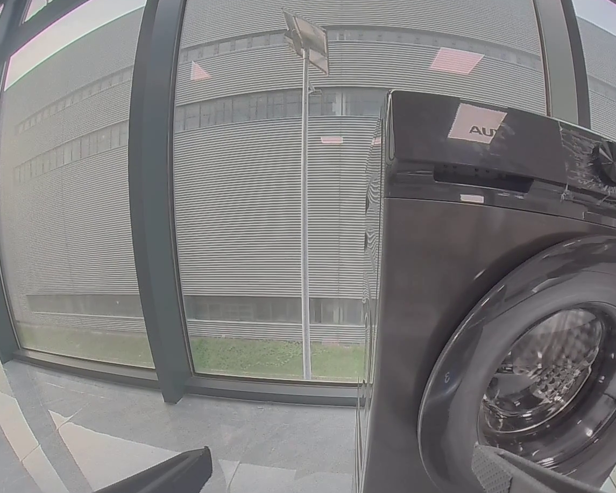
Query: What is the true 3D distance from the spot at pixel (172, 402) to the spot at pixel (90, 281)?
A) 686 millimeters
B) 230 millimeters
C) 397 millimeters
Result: A
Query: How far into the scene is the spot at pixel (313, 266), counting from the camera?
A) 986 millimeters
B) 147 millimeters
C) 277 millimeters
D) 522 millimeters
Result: A
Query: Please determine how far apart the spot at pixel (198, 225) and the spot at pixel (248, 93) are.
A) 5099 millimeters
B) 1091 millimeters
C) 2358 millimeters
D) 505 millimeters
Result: D
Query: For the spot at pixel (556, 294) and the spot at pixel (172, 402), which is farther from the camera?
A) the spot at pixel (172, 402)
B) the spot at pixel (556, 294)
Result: A
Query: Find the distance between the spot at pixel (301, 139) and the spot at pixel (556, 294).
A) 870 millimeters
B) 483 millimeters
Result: A
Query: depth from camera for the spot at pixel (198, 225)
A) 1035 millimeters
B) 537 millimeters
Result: A
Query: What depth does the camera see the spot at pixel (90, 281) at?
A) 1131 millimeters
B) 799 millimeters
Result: A
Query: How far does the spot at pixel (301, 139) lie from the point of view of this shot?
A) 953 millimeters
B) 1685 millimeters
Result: A
